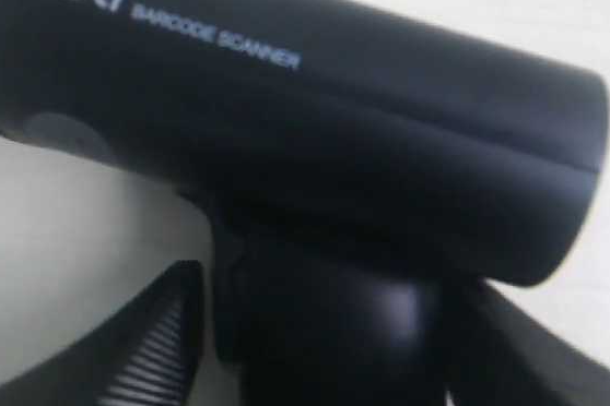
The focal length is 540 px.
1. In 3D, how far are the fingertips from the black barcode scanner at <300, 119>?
2.0 inches.
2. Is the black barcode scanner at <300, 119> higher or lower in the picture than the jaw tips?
Higher.
